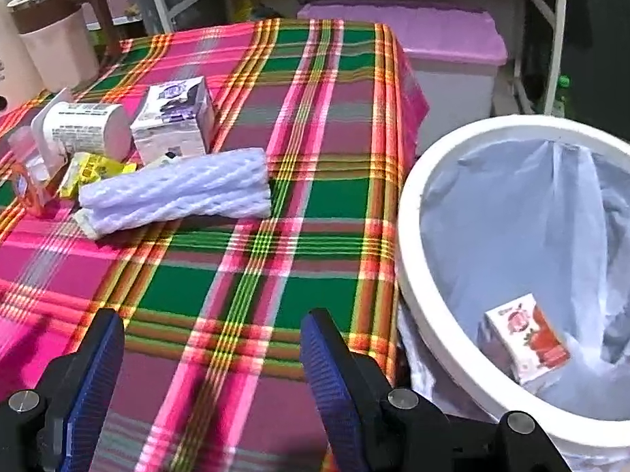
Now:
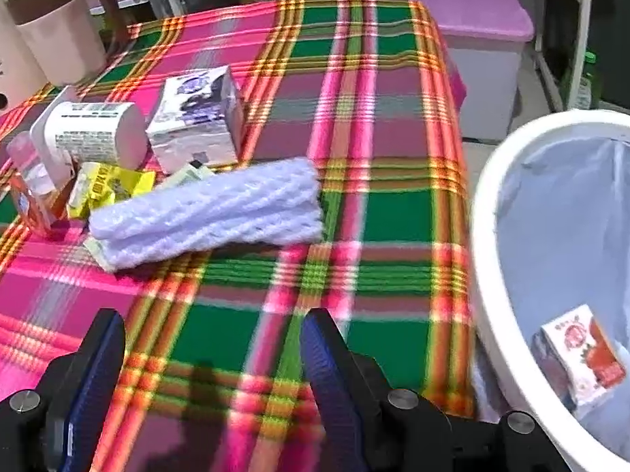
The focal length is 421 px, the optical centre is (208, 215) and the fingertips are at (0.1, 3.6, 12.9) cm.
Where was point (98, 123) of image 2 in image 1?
[90, 119]
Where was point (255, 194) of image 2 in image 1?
[214, 174]
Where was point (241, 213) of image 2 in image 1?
[203, 190]
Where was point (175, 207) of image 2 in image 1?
[149, 183]
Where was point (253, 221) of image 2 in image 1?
[212, 197]
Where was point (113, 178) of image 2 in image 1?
[100, 165]
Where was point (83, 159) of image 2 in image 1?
[75, 149]
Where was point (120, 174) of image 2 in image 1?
[106, 163]
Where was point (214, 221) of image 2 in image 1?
[180, 196]
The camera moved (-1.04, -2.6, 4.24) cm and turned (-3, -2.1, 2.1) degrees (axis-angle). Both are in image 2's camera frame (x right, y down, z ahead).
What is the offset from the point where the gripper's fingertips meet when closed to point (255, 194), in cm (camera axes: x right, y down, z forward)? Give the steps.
Same point in image 1: (214, 174)
Lens distortion: small
Without the rotation = (214, 174) rotated by (3, 2.1, -2.1) degrees = (228, 151)
Parallax in y = 151 - 194 = -43 px
Pixels from centre = 151 - 215 = -64 px
Depth = (focal length * move down - pixels from centre * move ahead) / parallax = (421 * (-2.6) - (-64) * 4.24) / (-43) = (-1094.6 - (-271.36)) / (-43) = -823.24 / (-43) = 19.1 cm
Right of the camera = (x - centre x) * depth / focal length = (255 - 208) * 19.1 / 421 = 2.1 cm
Down from the camera = (y - centre y) * depth / focal length = (194 - 215) * 19.1 / 421 = -1.0 cm
Offset = (right, down, depth) - fingertips = (2.1, -1.0, 19.1) - (0.1, 3.6, 12.9) = (2.0, -4.6, 6.2) cm
Would closing now pinch that exact spot? no
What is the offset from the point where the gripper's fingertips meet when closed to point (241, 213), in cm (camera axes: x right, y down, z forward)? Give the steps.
Same point in image 1: (203, 190)
Lens distortion: small
Without the rotation = (203, 190) rotated by (3, 2.1, -2.1) degrees = (217, 168)
Parallax in y = 168 - 213 = -45 px
Pixels from centre = 168 - 215 = -47 px
Depth = (focal length * move down - pixels from centre * move ahead) / parallax = (421 * (-2.6) - (-47) * 4.24) / (-45) = (-1094.6 - (-199.28)) / (-45) = -895.32 / (-45) = 19.9 cm
Right of the camera = (x - centre x) * depth / focal length = (241 - 208) * 19.9 / 421 = 1.6 cm
Down from the camera = (y - centre y) * depth / focal length = (213 - 215) * 19.9 / 421 = -0.1 cm
Offset = (right, down, depth) - fingertips = (1.6, -0.1, 19.9) - (0.1, 3.6, 12.9) = (1.5, -3.7, 7.0) cm
Would closing now pinch that exact spot? no
